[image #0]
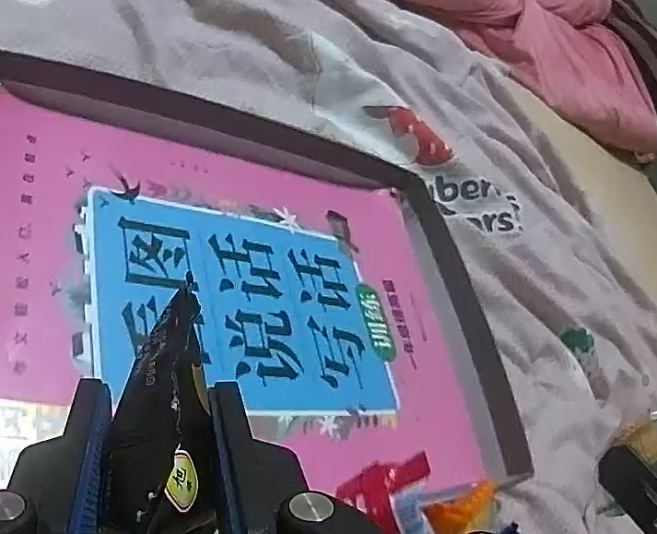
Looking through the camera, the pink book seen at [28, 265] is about 21.3 cm away.
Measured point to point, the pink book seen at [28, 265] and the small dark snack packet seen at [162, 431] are 15.0 cm apart.
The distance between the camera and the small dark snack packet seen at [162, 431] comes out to 10.1 cm.
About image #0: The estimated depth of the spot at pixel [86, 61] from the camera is 30.6 cm.
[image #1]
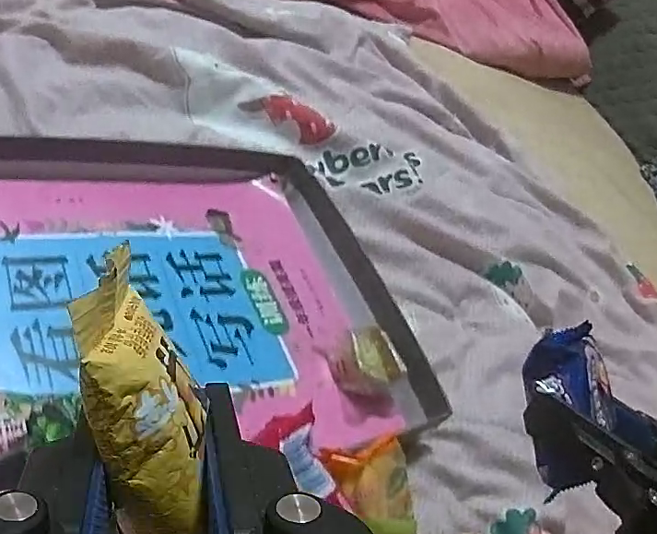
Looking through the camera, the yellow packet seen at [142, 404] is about 8.6 cm away.
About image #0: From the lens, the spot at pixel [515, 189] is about 57.1 cm away.
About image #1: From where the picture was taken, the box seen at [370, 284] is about 38.1 cm away.
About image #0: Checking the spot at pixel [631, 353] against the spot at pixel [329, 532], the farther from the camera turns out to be the spot at pixel [631, 353].
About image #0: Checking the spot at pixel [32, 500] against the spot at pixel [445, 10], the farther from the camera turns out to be the spot at pixel [445, 10].
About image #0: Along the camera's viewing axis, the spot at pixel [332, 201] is 37.9 cm out.
